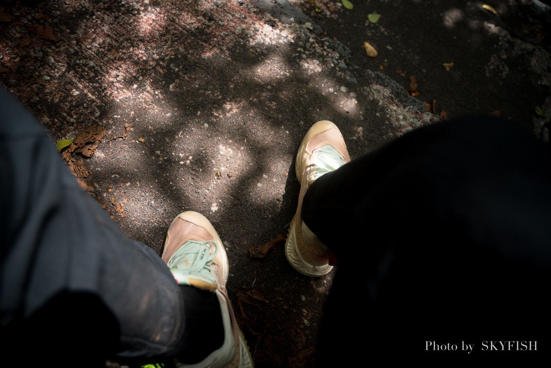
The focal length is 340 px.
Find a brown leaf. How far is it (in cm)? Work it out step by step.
Pixel: (265, 247)
Edge pixels: (250, 255), (284, 237)
Apparent size = sqrt((284 - 250)**2 + (255 - 237)**2) = 38 px
Real size ~ 6.5 cm
Distance from the camera = focal length * real size / apparent size = 340 * 6.5 / 38 = 58.2 cm
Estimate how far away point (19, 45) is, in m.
0.591
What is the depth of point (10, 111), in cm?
25.5
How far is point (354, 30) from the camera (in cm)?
75.4
